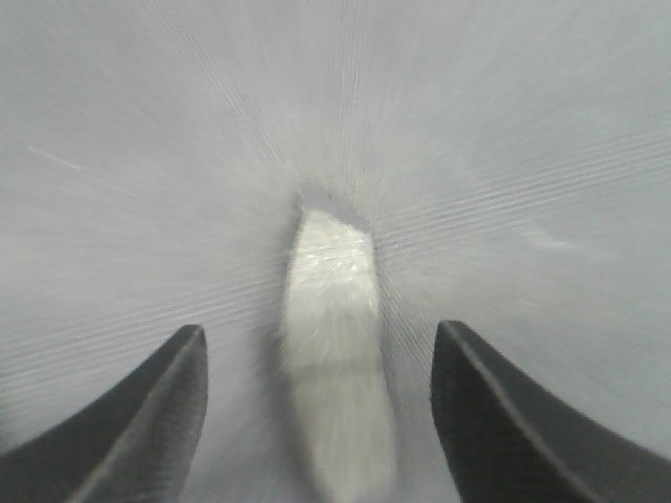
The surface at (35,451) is 12 cm above the table.
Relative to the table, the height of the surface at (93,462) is 13 cm.
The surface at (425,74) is 0 cm above the table.
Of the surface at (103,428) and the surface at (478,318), the surface at (478,318) is lower.
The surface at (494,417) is 11 cm above the table.
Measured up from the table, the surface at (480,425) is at 11 cm.
